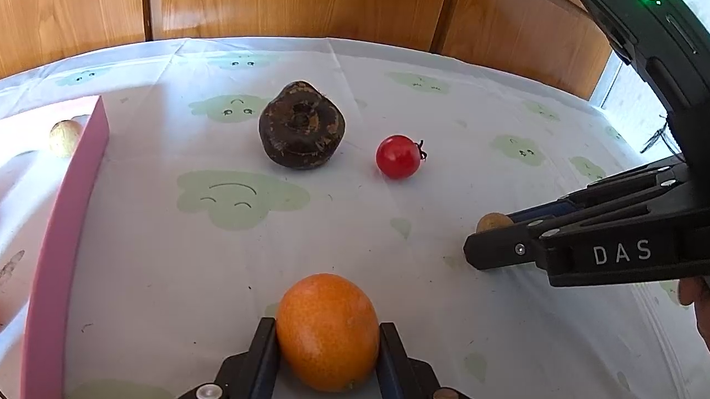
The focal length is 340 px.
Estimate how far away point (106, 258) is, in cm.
12.8
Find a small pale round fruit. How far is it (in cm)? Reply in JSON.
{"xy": [66, 131], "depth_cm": 14.8}
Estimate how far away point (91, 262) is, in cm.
12.6
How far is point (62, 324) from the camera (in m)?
0.099
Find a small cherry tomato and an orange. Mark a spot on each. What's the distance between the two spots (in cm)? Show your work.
Small cherry tomato: at (399, 156), depth ~ 18.3 cm
Orange: at (326, 321), depth ~ 9.9 cm
Offset across the image ~ 8.2 cm
Depth offset = 18.3 - 9.9 = 8.4 cm
Distance = sqrt(offset across the image**2 + depth offset**2) = sqrt(8.2**2 + 8.4**2) = 11.7 cm
